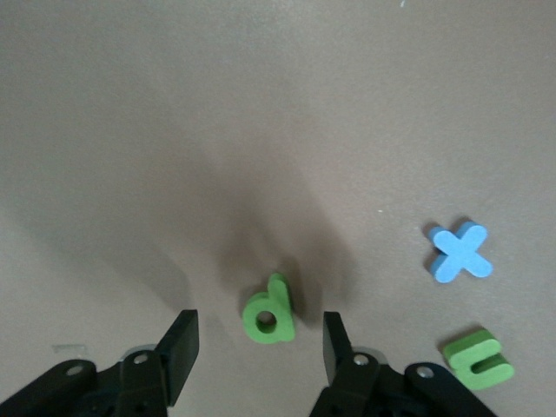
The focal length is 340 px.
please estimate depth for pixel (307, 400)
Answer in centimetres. Roughly 17.5 cm
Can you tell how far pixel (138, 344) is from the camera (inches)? Roughly 6.9 in
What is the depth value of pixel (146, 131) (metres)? Roughly 0.152 m
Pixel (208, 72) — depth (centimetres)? Roughly 14.5 cm
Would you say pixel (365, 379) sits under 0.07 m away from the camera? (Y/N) N
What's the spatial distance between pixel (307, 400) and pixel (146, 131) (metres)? Roughly 0.156 m
